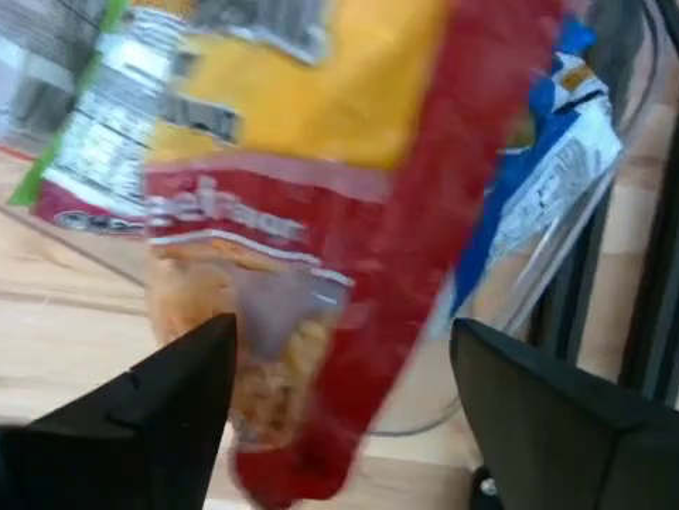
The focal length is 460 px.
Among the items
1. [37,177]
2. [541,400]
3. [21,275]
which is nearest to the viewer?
[541,400]

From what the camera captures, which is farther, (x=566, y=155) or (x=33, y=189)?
(x=33, y=189)

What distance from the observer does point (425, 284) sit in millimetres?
116

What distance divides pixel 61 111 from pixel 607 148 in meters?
0.211

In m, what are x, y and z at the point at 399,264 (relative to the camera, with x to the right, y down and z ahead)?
(0.014, 0.002, 0.114)

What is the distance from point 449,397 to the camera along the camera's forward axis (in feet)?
0.907

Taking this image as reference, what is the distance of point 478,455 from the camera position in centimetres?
28.1

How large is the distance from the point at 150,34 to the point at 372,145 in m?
0.103

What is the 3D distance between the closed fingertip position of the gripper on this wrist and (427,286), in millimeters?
24

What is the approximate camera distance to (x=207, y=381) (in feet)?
0.265

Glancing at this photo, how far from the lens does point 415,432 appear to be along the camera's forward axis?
0.915 ft

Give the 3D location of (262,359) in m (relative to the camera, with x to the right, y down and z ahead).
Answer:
(-0.020, 0.026, 0.115)

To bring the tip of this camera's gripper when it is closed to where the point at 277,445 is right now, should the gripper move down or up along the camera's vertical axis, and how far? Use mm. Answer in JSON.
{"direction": "down", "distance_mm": 29}

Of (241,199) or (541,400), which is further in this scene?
(241,199)

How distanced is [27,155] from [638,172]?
0.309 m

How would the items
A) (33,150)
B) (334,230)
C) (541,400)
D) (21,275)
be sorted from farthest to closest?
(21,275), (33,150), (334,230), (541,400)

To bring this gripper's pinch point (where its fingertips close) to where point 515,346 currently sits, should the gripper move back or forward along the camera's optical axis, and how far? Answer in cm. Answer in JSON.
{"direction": "back", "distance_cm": 2.2}

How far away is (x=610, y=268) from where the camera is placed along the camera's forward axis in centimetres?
26.8

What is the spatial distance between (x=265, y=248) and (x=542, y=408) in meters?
0.069

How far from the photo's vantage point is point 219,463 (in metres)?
0.279

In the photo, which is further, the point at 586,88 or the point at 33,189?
the point at 33,189

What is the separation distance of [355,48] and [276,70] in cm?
2.1

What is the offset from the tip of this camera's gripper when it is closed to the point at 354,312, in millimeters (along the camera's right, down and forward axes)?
(2, -5, 4)

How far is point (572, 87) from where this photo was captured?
14.9 cm

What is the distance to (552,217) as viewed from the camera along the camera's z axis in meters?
0.155

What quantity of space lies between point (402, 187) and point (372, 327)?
35mm

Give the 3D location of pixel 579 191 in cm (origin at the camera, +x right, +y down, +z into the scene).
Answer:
(7.8, -2.1, 15.6)
